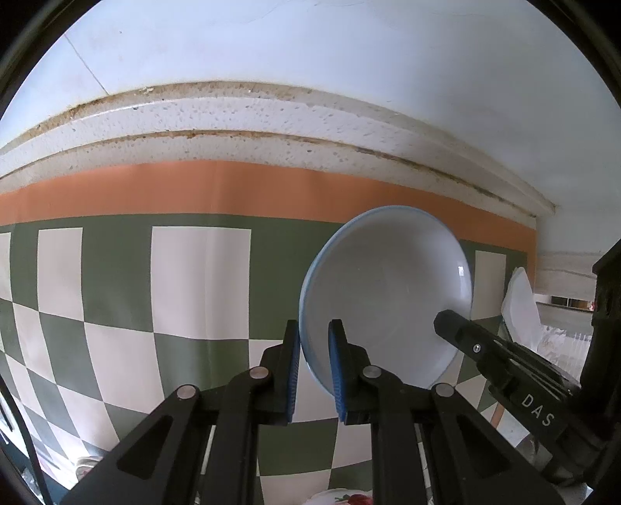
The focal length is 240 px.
How far apart are the spot at pixel (x=208, y=327) and the spot at pixel (x=375, y=135) in real space, point to point? -> Approximately 188 mm.
What's the 3D distance the spot at pixel (x=302, y=425) to the spot at pixel (x=471, y=396)? -> Approximately 226 mm.
Looking at this photo, what's the depth of the spot at pixel (x=471, y=396)? -> Approximately 227 mm.
In this picture, how far from the camera is the spot at pixel (x=270, y=79)? -> Approximately 114 mm.
Can you tell if the spot at pixel (x=192, y=310) is more than 300 mm away from the camera? -> No.
In this picture, how far from the camera is the spot at pixel (x=280, y=371)? -> Approximately 79 mm.
Estimate the distance between the camera and the spot at pixel (x=208, y=327). -> Approximately 150 mm.
What's the depth of the spot at pixel (x=302, y=425) in this frame? -> Approximately 167 mm.
